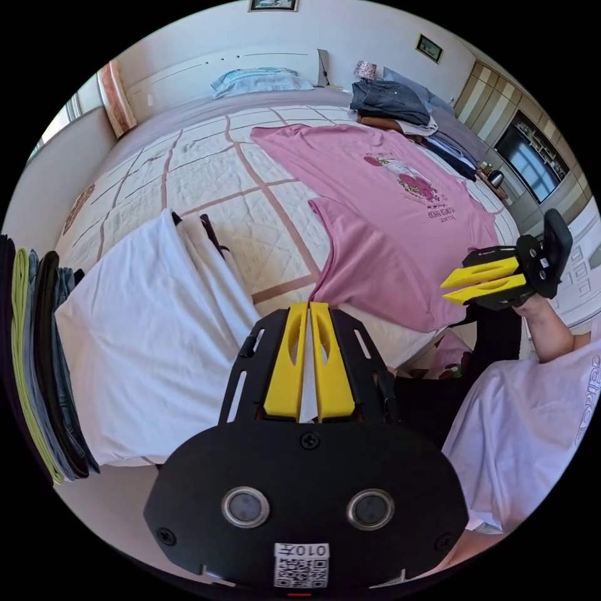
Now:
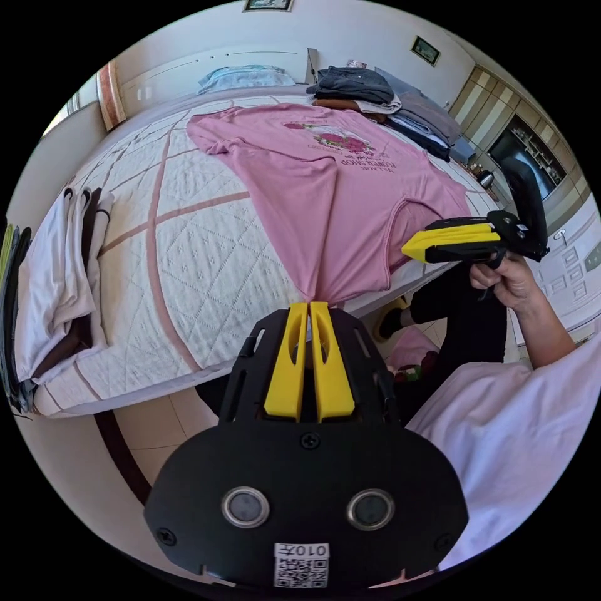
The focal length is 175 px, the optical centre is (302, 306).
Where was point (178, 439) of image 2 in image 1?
hidden
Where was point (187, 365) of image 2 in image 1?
hidden
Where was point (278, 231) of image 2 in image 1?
[419, 291]
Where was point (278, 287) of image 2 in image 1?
[418, 329]
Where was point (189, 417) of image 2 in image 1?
hidden
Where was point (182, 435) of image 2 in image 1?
hidden
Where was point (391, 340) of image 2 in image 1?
hidden
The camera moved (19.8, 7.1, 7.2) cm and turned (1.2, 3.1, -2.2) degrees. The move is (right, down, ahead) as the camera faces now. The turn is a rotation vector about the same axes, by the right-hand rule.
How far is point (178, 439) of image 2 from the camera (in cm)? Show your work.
In image 1: hidden, so can't triangulate
Depth ≈ 51.8 cm
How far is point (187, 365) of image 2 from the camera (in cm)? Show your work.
In image 1: hidden, so can't triangulate
Depth ≈ 17.4 cm
